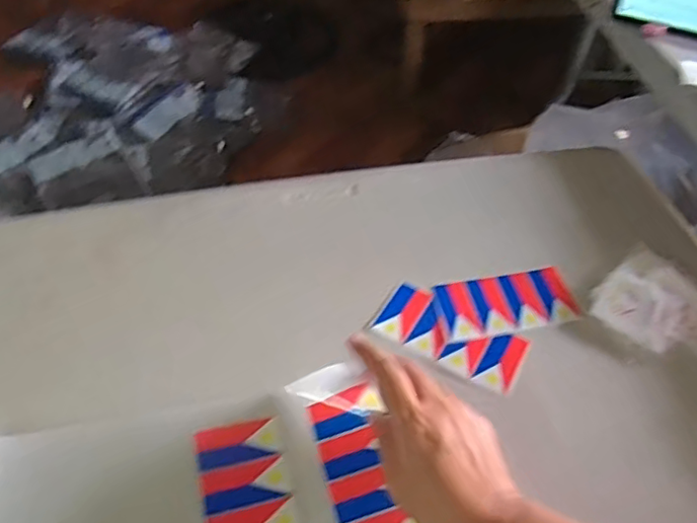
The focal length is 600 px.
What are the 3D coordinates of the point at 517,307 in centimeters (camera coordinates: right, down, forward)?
(15.2, 4.1, 54.2)

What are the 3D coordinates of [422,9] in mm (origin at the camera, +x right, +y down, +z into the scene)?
(197, -665, 1582)

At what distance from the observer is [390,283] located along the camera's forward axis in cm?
56.0

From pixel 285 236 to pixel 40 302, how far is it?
218 mm

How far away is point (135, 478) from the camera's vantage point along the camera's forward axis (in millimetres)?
447

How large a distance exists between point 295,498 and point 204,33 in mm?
1578

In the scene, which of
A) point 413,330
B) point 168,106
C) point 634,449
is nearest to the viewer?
point 634,449

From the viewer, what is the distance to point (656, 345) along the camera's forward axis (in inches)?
20.15

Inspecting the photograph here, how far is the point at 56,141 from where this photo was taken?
153.1cm

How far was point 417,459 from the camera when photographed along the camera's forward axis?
0.379 meters

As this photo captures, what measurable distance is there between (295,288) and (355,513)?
0.208 meters

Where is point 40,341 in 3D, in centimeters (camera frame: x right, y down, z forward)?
(-25.0, 6.4, 49.7)

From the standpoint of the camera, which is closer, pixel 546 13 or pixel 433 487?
pixel 433 487

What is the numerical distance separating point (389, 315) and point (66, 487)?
0.278m

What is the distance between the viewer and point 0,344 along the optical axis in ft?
1.613

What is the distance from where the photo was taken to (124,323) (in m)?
0.514

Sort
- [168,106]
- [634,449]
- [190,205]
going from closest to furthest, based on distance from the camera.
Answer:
[634,449]
[190,205]
[168,106]

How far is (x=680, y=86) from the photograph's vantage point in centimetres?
64.5

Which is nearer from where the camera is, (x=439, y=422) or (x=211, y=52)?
(x=439, y=422)

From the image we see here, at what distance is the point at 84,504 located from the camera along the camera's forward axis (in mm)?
427

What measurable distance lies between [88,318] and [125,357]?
0.050m

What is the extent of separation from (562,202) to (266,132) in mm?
1124

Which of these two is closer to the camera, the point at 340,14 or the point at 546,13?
the point at 546,13
